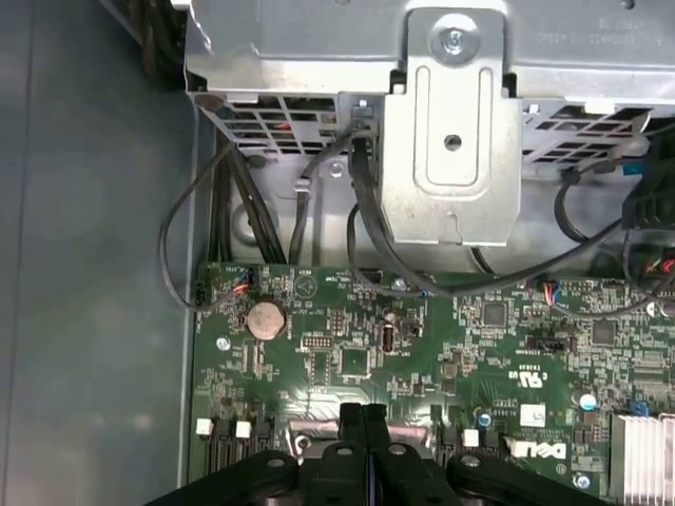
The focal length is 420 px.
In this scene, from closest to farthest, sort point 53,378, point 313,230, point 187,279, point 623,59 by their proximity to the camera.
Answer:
point 53,378
point 623,59
point 187,279
point 313,230

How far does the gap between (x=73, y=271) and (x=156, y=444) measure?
10.8cm

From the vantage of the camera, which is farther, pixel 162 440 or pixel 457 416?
pixel 457 416

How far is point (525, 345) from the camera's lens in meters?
0.222

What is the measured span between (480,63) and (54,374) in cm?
16.9

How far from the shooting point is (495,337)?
0.733 feet

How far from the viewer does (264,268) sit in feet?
0.753

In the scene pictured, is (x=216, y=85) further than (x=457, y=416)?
No

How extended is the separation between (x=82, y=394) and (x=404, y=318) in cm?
14.9

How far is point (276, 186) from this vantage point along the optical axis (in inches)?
9.75

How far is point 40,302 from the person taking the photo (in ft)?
0.369

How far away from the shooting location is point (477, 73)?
0.146 metres

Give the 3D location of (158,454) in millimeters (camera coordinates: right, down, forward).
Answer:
(-84, 94, 198)

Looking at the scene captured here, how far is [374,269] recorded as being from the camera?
0.744ft

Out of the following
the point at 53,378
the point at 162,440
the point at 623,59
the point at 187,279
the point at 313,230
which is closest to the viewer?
the point at 53,378

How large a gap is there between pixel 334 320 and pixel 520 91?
0.139 m

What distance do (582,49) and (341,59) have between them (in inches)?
3.34

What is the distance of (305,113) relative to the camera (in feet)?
0.568

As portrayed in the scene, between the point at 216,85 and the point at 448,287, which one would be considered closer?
the point at 216,85

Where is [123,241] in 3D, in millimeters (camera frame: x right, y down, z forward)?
(-81, -6, 160)

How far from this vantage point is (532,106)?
0.503 ft

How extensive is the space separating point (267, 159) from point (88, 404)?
0.158 m

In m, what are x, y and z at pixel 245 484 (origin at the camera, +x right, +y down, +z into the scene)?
(-0.020, 0.052, 0.095)
